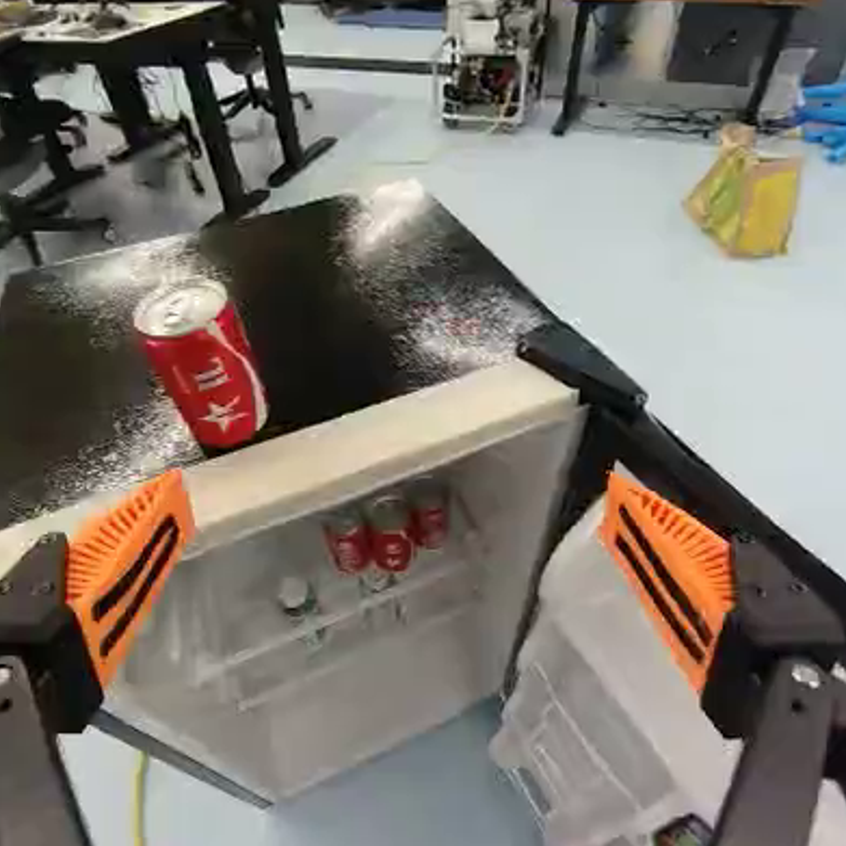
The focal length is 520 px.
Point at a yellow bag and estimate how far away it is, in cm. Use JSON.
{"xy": [745, 202], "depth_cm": 180.3}
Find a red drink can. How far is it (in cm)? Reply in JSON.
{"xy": [427, 492], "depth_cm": 65.9}
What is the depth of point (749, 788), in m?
0.09
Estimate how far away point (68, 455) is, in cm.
37.7
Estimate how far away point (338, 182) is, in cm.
254.5
